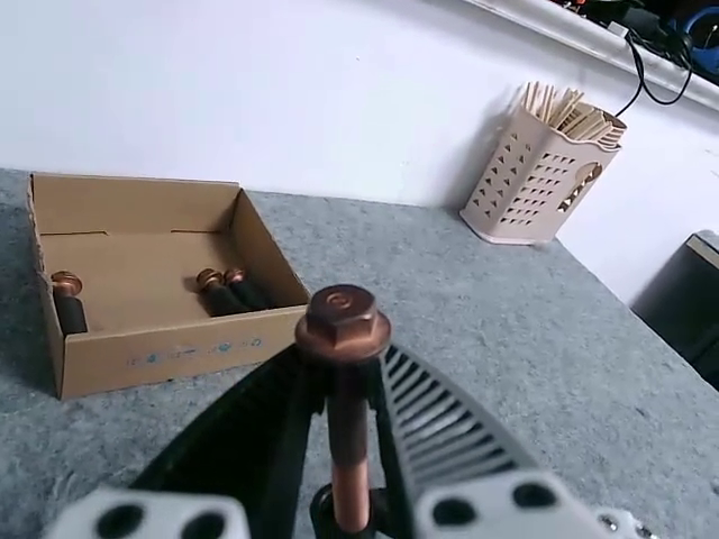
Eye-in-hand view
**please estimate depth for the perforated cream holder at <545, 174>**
Maybe 23.0 in.

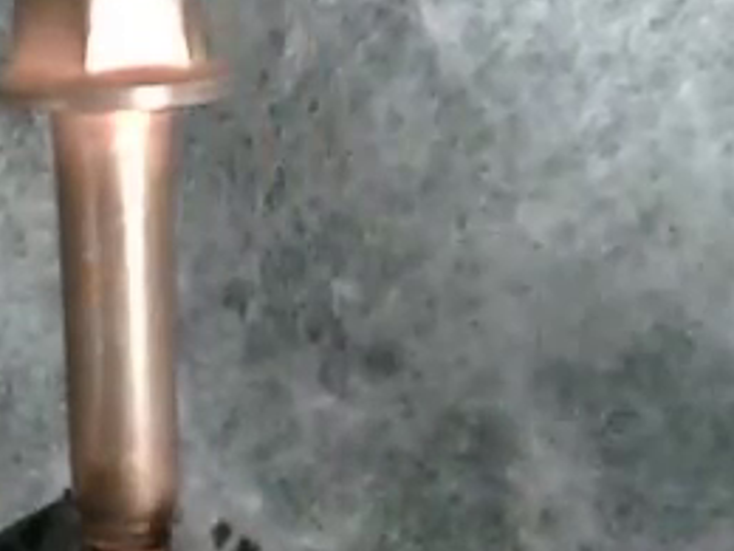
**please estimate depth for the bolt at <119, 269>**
Maybe 4.1 in.

